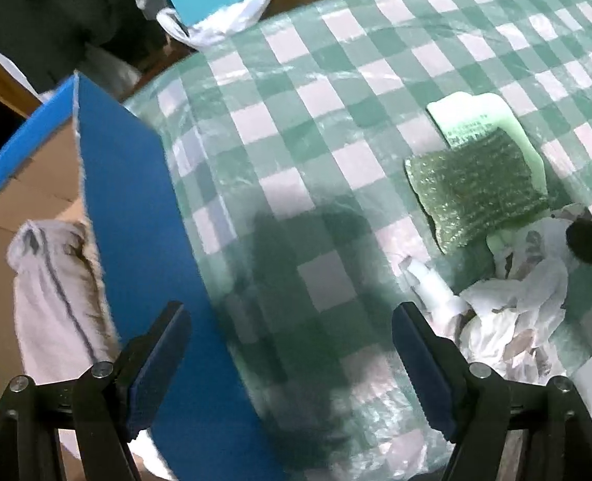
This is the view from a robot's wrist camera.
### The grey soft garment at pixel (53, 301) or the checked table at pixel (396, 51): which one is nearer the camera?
the grey soft garment

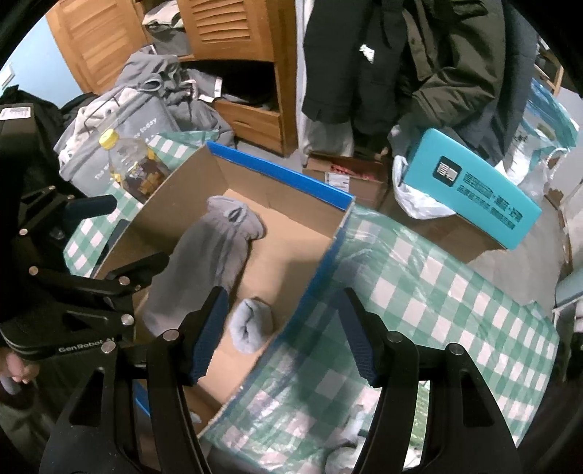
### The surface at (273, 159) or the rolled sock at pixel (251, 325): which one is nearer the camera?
the rolled sock at pixel (251, 325)

